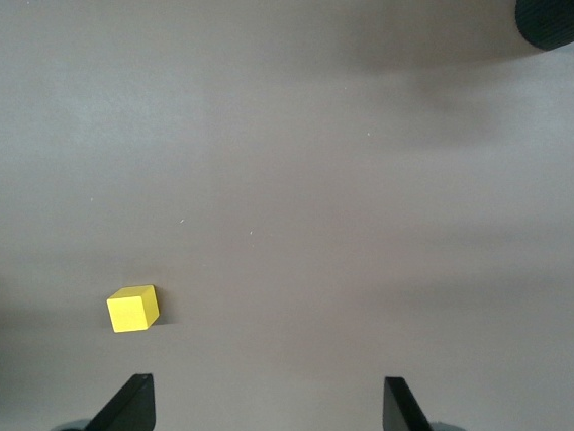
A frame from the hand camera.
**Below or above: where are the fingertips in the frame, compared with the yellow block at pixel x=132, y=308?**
below

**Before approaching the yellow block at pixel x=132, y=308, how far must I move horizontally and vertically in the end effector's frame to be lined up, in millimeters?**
213 millimeters to the left / 70 millimeters down

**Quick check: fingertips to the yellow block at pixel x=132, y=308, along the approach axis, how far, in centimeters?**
~36.6 centimeters

